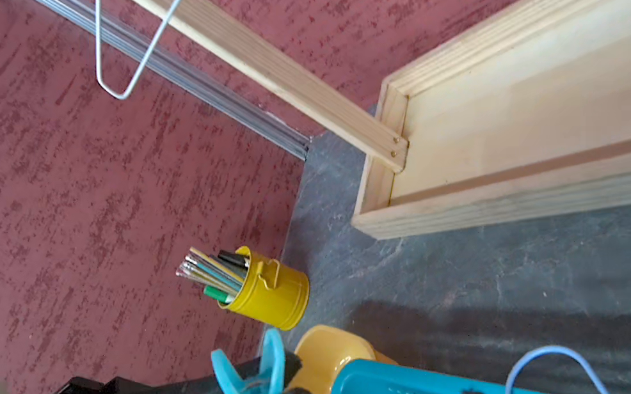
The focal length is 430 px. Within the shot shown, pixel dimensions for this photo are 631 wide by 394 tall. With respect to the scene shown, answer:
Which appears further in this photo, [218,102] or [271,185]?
[271,185]

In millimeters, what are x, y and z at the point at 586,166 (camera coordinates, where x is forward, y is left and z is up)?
(350, -225, 24)

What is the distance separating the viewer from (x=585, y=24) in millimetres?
455

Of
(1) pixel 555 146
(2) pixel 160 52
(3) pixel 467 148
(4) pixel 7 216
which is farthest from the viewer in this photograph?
(2) pixel 160 52

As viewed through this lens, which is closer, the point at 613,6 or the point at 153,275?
the point at 613,6

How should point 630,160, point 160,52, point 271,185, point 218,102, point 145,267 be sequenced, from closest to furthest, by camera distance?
point 630,160 < point 145,267 < point 160,52 < point 218,102 < point 271,185

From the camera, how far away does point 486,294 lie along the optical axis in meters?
0.439

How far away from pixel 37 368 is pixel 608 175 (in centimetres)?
74.6

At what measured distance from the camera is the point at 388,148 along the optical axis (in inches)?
24.00

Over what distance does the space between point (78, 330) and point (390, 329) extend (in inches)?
18.96

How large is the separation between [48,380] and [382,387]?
1.718 ft

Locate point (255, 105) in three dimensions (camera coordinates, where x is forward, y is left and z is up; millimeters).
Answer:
(915, 128, 183)

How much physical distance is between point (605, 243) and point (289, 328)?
1.556 feet

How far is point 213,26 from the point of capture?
1.563 ft

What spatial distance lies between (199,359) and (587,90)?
703 mm

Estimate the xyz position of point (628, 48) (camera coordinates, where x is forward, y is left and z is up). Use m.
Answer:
(0.405, -0.306, 0.135)

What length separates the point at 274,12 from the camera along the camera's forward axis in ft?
2.172

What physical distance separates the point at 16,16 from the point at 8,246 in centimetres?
35.2

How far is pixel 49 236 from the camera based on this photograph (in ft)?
2.236

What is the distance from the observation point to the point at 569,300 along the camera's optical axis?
1.220ft

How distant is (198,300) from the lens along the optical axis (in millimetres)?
799

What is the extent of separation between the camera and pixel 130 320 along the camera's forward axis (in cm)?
72.7
